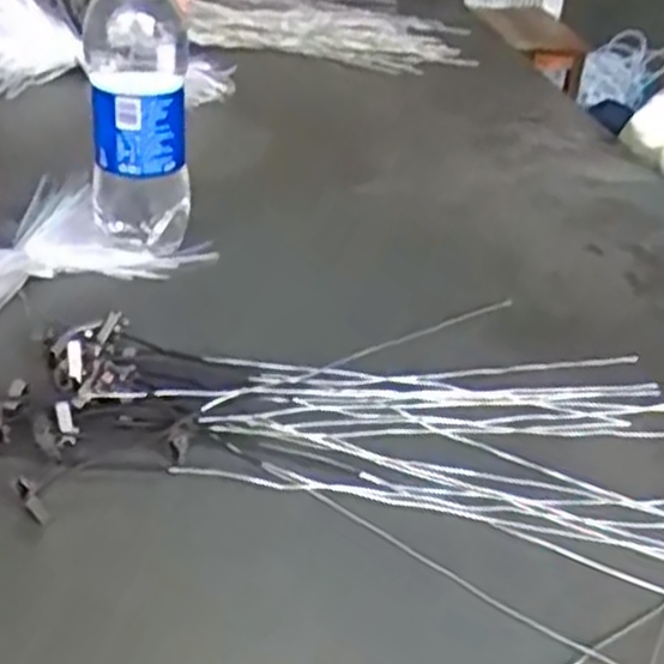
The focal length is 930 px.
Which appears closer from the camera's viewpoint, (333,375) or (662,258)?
(333,375)

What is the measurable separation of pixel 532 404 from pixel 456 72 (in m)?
0.97

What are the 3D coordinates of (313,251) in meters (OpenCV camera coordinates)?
(-0.026, -0.112, 1.294)

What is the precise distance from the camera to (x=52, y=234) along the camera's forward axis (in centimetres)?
103.8

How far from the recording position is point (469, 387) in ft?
2.88

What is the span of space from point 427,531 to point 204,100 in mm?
944

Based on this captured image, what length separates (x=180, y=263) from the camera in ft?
3.47

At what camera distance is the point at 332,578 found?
711 mm

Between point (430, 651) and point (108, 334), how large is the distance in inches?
16.65

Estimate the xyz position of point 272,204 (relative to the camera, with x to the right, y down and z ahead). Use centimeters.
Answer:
(-8.2, -17.6, 129.7)

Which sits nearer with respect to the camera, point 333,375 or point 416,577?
point 416,577

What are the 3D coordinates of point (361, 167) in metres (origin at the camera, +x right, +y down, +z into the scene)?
(0.039, -0.221, 1.258)

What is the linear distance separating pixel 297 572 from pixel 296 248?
0.67m

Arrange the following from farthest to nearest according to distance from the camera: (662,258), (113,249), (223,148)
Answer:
1. (223,148)
2. (662,258)
3. (113,249)

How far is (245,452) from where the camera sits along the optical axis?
78.2 centimetres

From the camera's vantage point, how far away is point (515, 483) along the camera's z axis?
788 mm

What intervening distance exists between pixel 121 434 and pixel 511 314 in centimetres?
47.3

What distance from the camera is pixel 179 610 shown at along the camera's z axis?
0.69 metres

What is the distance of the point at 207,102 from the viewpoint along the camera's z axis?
146.7 cm

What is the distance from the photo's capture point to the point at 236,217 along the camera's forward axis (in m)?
1.34

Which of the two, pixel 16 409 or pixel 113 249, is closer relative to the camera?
pixel 16 409

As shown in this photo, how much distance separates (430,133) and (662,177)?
1.161 feet

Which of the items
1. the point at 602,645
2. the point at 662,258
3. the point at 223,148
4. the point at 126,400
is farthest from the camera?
the point at 223,148
